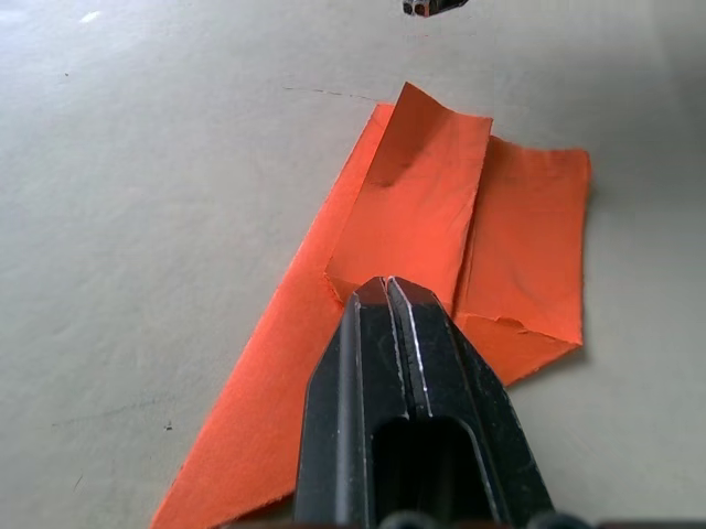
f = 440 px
> What's the camera's distance to the point at x=108, y=381?
(A) 41.1cm
(B) 9.1cm
(C) 19.3cm
(D) 87.6cm
B
> What's the camera's distance to the point at x=506, y=376?
(A) 2.2cm
(B) 9.3cm
(C) 4.5cm
(D) 19.4cm
B
> What's the camera's distance to the point at x=653, y=436?
(A) 17.8cm
(B) 8.9cm
(C) 4.5cm
B
> What's the camera's distance to the point at x=194, y=382?
(A) 4.8cm
(B) 9.0cm
(C) 2.5cm
(D) 17.1cm
B
> What's the camera's distance to the point at x=28, y=139?
(A) 13.4cm
(B) 28.3cm
A
> What's the camera's distance to the point at x=143, y=371?
(A) 3.9cm
(B) 2.6cm
(C) 9.2cm
(D) 6.0cm
C
> Can you tell how far the point at x=285, y=315 is from the camera?
(A) 9.8cm
(B) 5.1cm
(C) 2.6cm
A
> Q: distance between the point at x=506, y=376 and the point at x=28, y=139?
(A) 31.0cm
(B) 124.1cm
(C) 15.5cm
(D) 62.0cm
C
